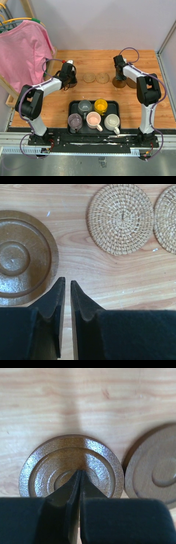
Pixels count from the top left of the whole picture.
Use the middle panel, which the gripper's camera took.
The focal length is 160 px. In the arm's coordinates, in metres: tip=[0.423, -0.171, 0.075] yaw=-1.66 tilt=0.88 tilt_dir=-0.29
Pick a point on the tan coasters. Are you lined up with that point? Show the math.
Tan coasters: at (121, 217)
Where the gripper would land if lowered vertically: (57, 276)
Error right in the image: about 0.086 m
Error up in the image: about 0.081 m
Image right, in the arm's axes = (cos(yaw), sin(yaw)) = (cos(-1.66), sin(-1.66)) = (-0.089, -0.996)
Image up, in the arm's axes = (-sin(yaw), cos(yaw)) = (0.996, -0.089)
Move = error right * image right + error up * image up = 0.086 * (-0.089, -0.996) + 0.081 * (0.996, -0.089) = (0.073, -0.093) m
New position = tip + move = (0.423, -0.171) + (0.073, -0.093) = (0.496, -0.264) m
Length of the move = sqrt(0.073^2 + (-0.093)^2) = 0.118 m
Lined up (within 0.02 m)? 0.118 >= 0.02, so no
